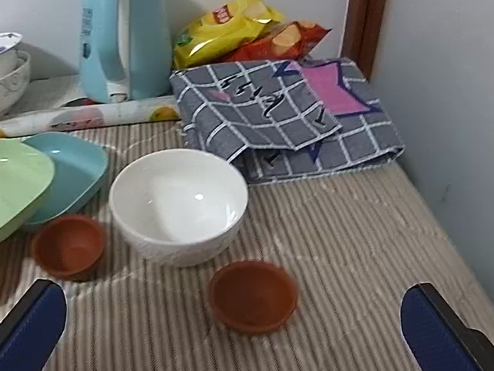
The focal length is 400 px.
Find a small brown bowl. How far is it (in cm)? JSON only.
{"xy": [252, 296], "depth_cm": 32.3}
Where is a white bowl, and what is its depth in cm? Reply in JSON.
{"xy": [178, 204], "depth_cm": 38.7}
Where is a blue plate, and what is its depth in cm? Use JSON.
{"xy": [82, 163], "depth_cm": 44.3}
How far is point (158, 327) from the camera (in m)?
0.304
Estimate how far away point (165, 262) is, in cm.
32.4
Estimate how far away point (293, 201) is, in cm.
43.0
